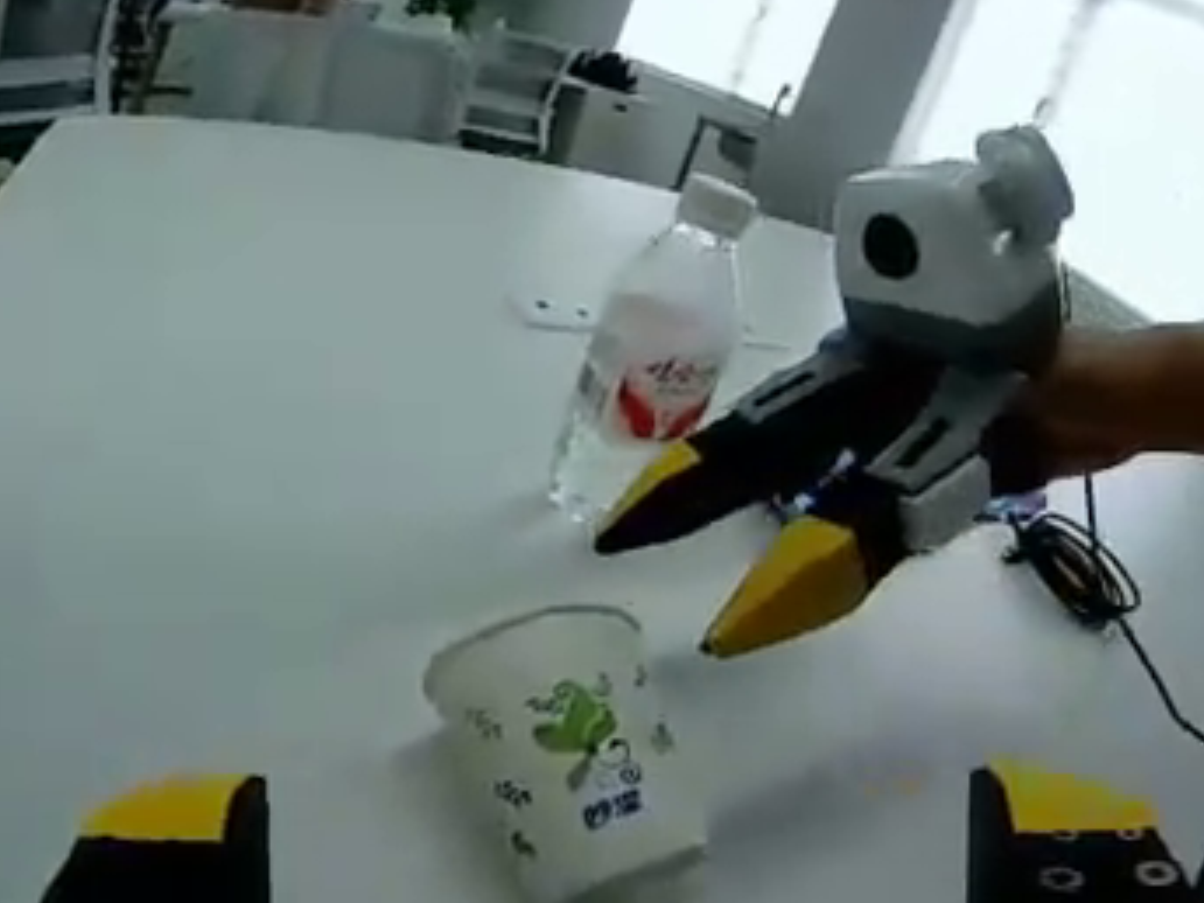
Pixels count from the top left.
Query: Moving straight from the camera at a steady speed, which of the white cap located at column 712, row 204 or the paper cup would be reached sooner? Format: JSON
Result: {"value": "the paper cup"}
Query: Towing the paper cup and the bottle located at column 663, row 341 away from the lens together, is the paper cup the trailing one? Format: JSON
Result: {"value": "yes"}
